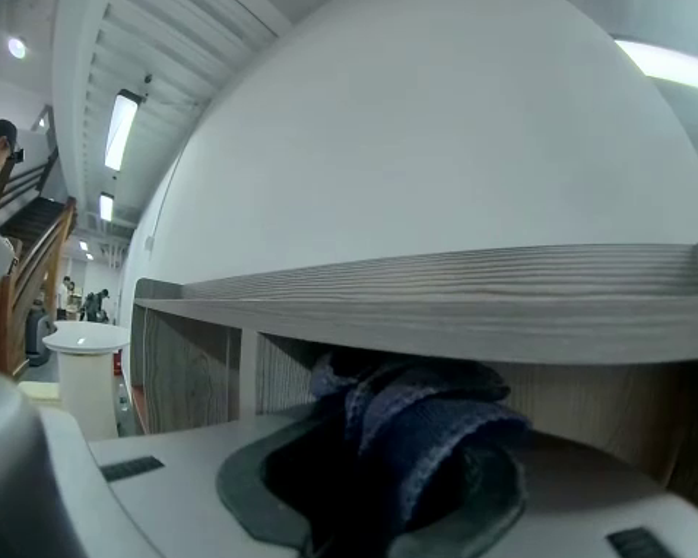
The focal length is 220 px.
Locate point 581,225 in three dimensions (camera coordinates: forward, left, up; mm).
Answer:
(116, -180, 46)

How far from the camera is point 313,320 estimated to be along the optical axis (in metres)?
0.060

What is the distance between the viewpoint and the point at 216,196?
0.560 m

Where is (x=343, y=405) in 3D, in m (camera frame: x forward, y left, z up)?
(0.083, 0.003, -0.052)

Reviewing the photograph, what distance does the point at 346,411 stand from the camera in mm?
81

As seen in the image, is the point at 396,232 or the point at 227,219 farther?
the point at 227,219

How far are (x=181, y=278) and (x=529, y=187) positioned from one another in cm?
80.1

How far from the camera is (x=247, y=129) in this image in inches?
22.89

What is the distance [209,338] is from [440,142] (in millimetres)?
420

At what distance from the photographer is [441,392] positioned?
66 millimetres

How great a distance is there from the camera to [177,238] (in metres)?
0.738

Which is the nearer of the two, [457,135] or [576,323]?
[576,323]

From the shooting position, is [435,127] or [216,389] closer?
[435,127]

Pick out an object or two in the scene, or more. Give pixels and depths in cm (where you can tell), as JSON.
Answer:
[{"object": "top board", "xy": [500, 313], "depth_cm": 3.4}, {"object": "bunched dark blue cloth", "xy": [412, 437]}]

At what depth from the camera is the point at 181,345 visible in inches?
11.45

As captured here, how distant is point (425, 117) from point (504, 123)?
0.095 metres

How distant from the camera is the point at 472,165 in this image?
0.595 feet

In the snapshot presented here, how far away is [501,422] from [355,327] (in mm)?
57
